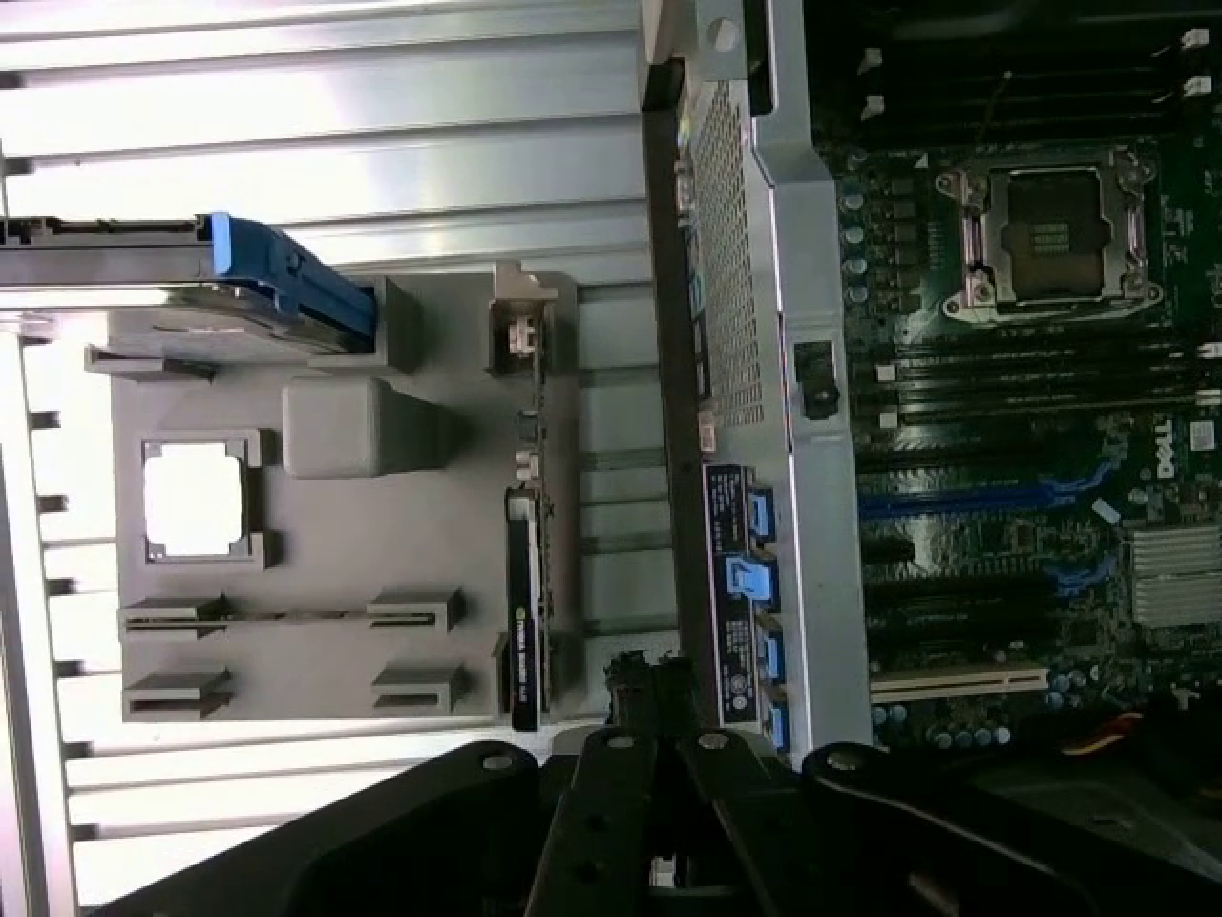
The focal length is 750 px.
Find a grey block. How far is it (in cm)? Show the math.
Location: (350, 428)
Edge pixels: (365, 379), (365, 476)
Size in pixels = 476 - 379 = 97 px
Real size ≈ 2.8 cm
Distance from the camera = focal length × real size / size in pixels = 750 × 2.8 / 97 = 21.6 cm
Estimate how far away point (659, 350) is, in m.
0.345
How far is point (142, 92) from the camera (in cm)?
35.3
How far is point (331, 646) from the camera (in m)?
0.353
